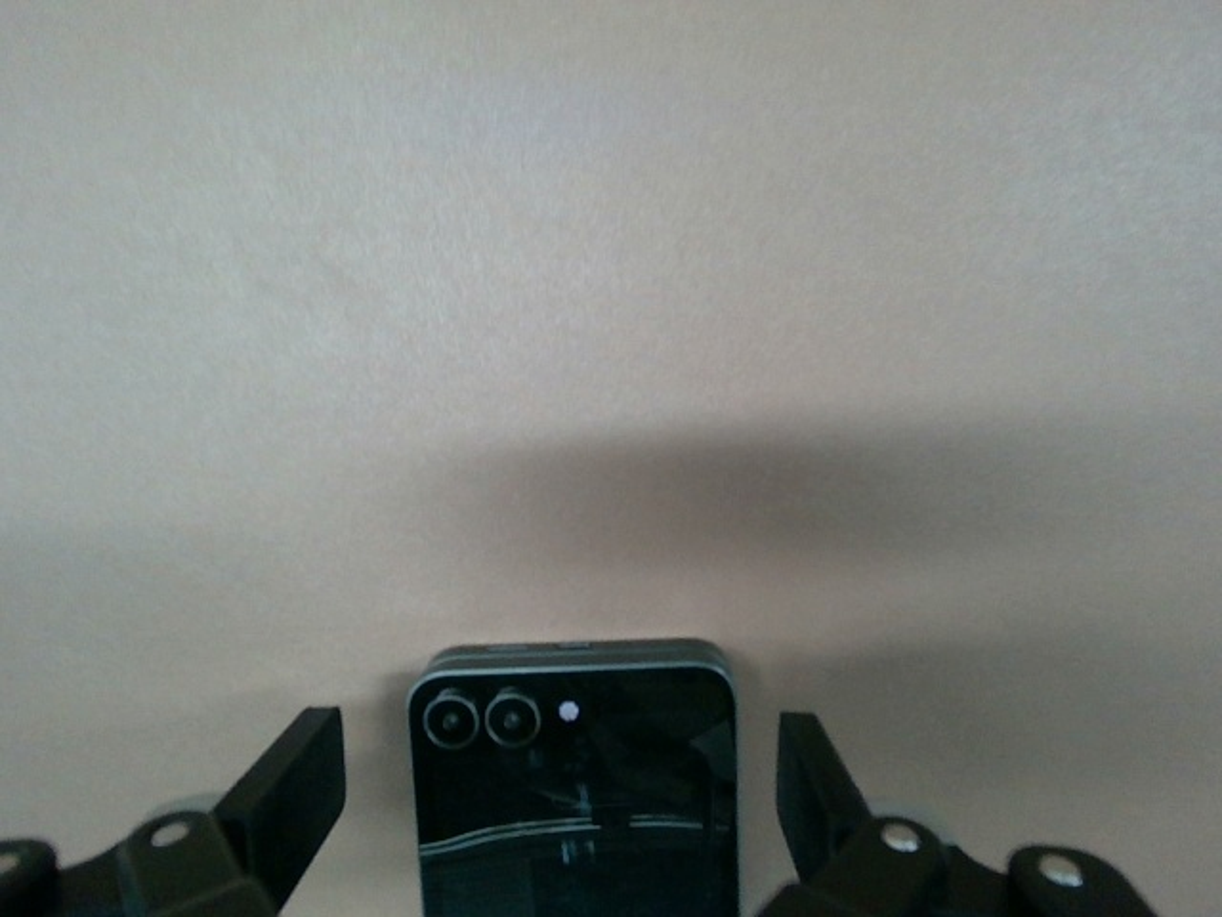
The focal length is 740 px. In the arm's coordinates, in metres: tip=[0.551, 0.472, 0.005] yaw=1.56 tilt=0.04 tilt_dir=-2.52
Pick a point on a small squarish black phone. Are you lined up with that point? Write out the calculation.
Small squarish black phone: at (571, 780)
Where the gripper would land: (566, 730)
Gap right in the picture ~ 0.001 m
Gap up in the picture ~ -0.010 m
Picture right, in the arm's axes = (cos(yaw), sin(yaw)) = (cos(1.56), sin(1.56)) = (0.011, 1.000)
Picture up, in the arm's axes = (-sin(yaw), cos(yaw)) = (-1.000, 0.011)
Move = gap right * picture right + gap up * picture up = 0.001 * (0.011, 1.000) + (-0.010) * (-1.000, 0.011) = (0.010, 0.001) m
Goal = tip + move = (0.551, 0.472) + (0.010, 0.001) = (0.561, 0.473) m
Length of the move = sqrt(0.010**2 + 0.001**2) = 0.010 m
Lined up (within 0.02 m)? 0.010 < 0.02, so yes
